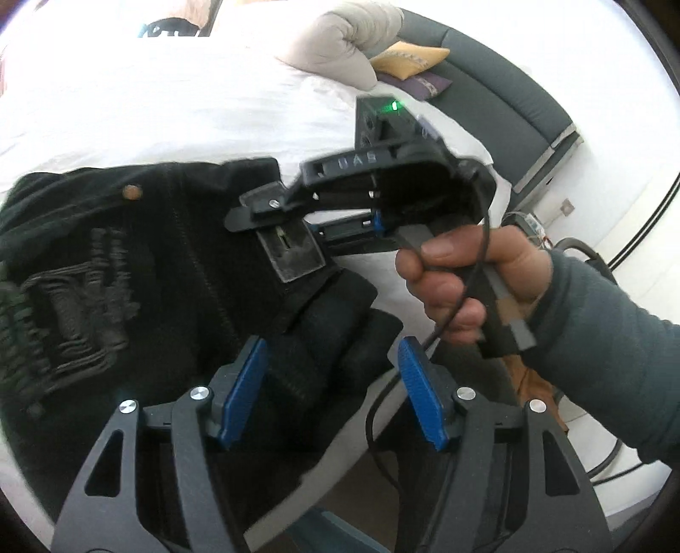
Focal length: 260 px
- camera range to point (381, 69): 1142 mm.
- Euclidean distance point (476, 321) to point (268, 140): 348 mm.
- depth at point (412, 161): 114 mm.
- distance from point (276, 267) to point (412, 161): 113 mm.
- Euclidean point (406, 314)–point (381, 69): 1532 mm.
